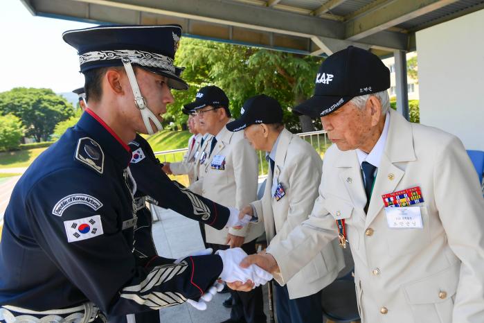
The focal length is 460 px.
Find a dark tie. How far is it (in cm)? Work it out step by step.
Location: (368, 180)
Edge pixels: (366, 211), (368, 162)
Size in the image = √((368 − 366)² + (211 − 162)²) = 49 px
True size ≈ 12.4 cm
Distance = focal length × true size ÷ size in the image = 460 × 12.4 ÷ 49 = 116.4 cm
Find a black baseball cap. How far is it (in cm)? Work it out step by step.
Location: (345, 81)
Edge pixels: (294, 111), (381, 59)
Size in the image = √((381 − 294)² + (111 − 59)²) = 101 px
True size ≈ 23.7 cm
Distance = focal length × true size ÷ size in the image = 460 × 23.7 ÷ 101 = 107.9 cm
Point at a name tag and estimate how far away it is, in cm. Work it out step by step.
Location: (404, 217)
Edge pixels: (386, 215), (421, 219)
Size in the image = √((421 − 386)² + (219 − 215)²) = 35 px
True size ≈ 8.0 cm
Distance = focal length × true size ÷ size in the image = 460 × 8.0 ÷ 35 = 105.1 cm
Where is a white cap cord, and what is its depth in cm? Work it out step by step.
Location: (140, 99)
Edge pixels: (122, 57), (154, 132)
Size in the image = √((154 − 122)² + (132 − 57)²) = 82 px
True size ≈ 18.9 cm
Distance = focal length × true size ÷ size in the image = 460 × 18.9 ÷ 82 = 106.0 cm
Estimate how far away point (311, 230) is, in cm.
134.5
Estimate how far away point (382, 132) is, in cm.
114.9
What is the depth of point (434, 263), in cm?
106.8
